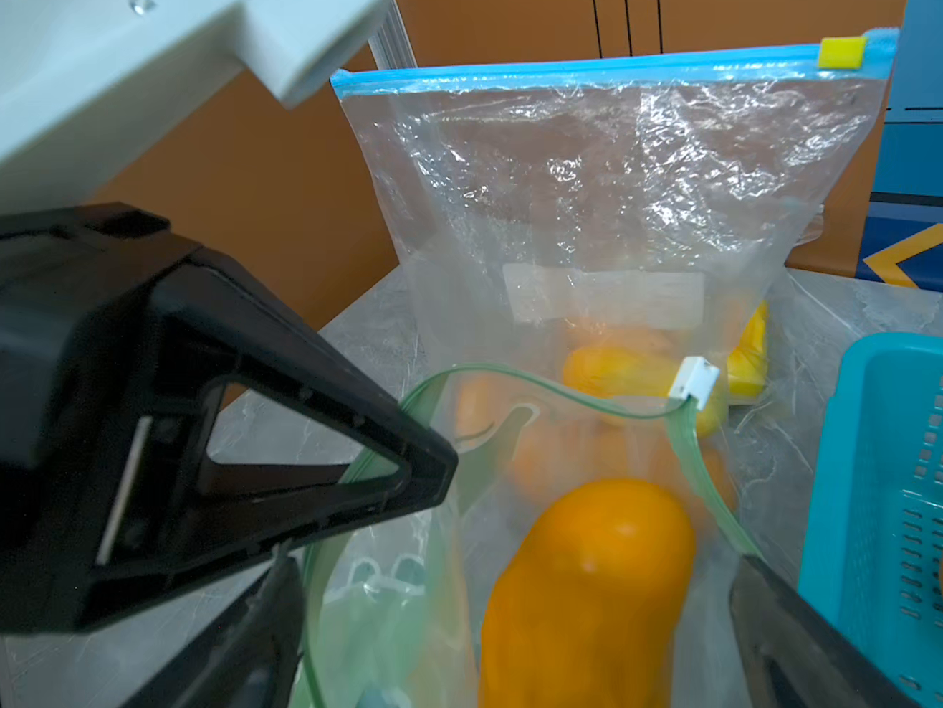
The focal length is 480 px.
Along the hand's own axes, what displacement gets it to the blue zipper in cm? Number only. Count right and up and forward as positive.
(8.6, 8.3, 14.4)
